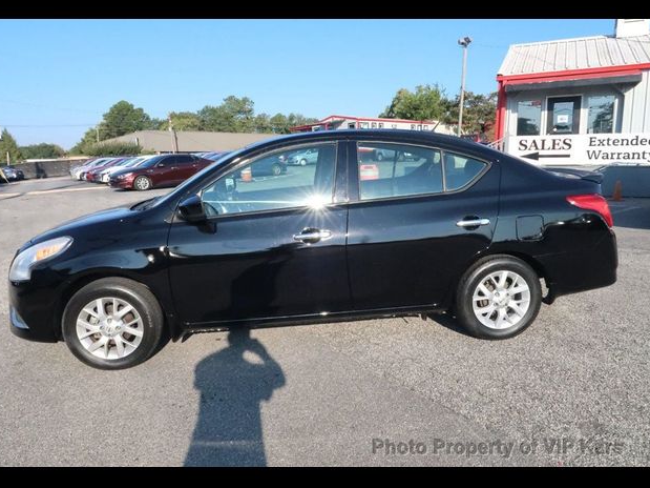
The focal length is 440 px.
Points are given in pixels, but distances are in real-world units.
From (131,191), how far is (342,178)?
17922 millimetres

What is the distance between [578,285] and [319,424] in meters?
2.48

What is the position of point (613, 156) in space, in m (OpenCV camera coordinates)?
(7.94, -2.41, 12.23)

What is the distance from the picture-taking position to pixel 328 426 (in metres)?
2.61

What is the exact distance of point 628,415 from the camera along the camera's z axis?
2611 millimetres

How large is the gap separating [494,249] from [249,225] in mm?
1922

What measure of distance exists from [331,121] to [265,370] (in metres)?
26.5

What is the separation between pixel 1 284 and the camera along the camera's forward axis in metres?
5.66

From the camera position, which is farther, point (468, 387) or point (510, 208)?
point (510, 208)

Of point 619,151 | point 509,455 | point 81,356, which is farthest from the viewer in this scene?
point 619,151

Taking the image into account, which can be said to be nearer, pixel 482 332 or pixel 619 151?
pixel 482 332

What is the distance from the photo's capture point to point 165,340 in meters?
3.50

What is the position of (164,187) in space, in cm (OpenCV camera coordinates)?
(-763, -267, 2098)

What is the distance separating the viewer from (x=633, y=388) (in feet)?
9.45

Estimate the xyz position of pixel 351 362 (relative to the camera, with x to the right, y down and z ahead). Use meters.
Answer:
(0.20, 0.89, 3.35)

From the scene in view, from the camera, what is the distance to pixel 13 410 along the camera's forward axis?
9.38ft

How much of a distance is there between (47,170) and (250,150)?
4546cm

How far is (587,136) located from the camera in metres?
12.5

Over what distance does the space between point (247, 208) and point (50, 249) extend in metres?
1.48

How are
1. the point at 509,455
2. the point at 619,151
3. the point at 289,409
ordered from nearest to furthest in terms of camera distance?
the point at 509,455
the point at 289,409
the point at 619,151

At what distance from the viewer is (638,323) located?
3.87 meters

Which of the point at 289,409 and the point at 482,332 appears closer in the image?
the point at 289,409

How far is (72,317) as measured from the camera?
10.6 feet
